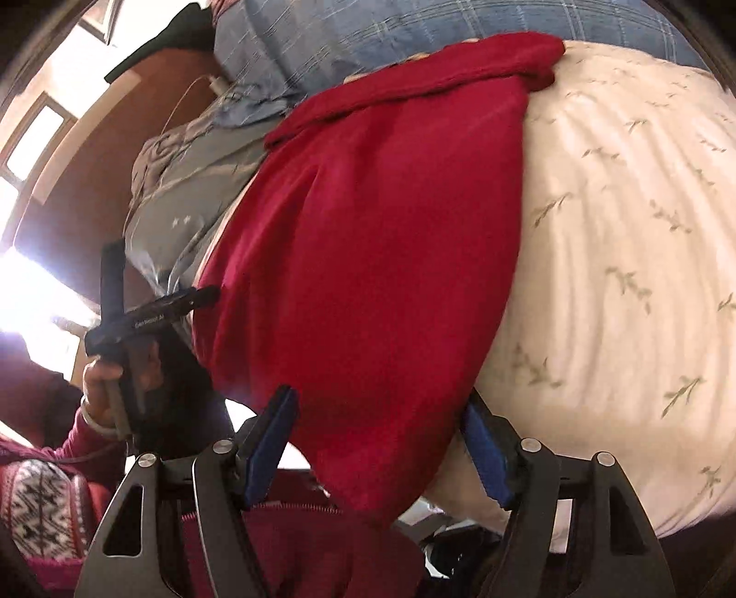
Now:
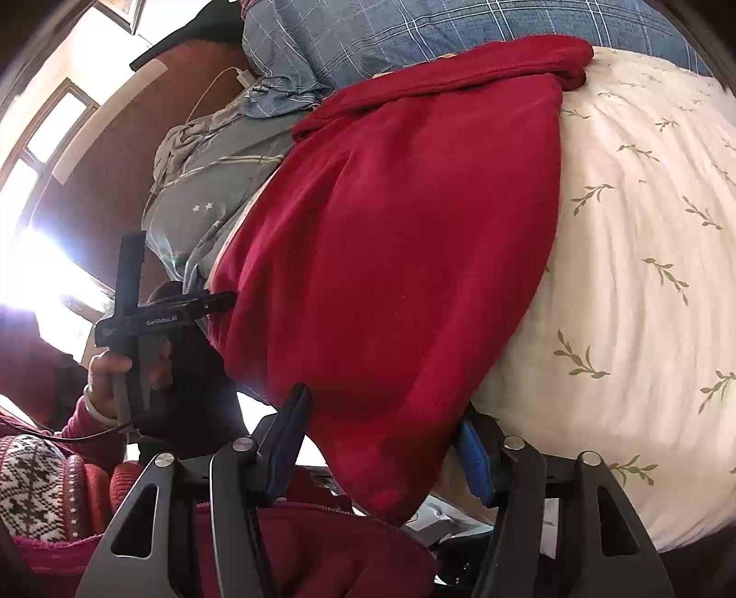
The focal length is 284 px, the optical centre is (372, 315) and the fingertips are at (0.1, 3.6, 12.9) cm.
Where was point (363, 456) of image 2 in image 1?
[351, 459]
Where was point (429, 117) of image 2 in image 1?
[397, 125]
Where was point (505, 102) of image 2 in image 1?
[470, 108]
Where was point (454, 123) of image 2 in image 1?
[420, 131]
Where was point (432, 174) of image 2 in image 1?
[400, 185]
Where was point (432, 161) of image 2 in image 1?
[399, 171]
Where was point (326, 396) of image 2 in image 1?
[312, 398]
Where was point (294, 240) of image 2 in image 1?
[269, 254]
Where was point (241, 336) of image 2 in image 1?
[224, 344]
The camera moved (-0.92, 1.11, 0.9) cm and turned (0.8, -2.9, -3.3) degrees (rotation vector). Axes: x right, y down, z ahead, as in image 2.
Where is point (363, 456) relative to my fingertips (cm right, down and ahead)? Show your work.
Match in image 1: (351, 459)
Lens distortion: too large to triangulate
Estimated depth ≈ 11.8 cm
Right of the camera ≈ -0.4 cm
Down from the camera ≈ 6.4 cm
From the fingertips = (right, down, depth) - fingertips = (-0.4, 6.4, 11.8) - (0.1, 3.6, 12.9) = (-0.5, 2.8, -1.1) cm
Between the fingers? no
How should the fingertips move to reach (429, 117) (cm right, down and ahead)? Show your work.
Match in image 1: (397, 125)
Lens distortion: too large to triangulate
Estimated depth ≈ 18.0 cm
Right of the camera ≈ 4.5 cm
Down from the camera ≈ -15.6 cm
From the fingertips = (right, down, depth) - fingertips = (4.5, -15.6, 18.0) - (0.1, 3.6, 12.9) = (4.4, -19.2, 5.1) cm
Between the fingers? no
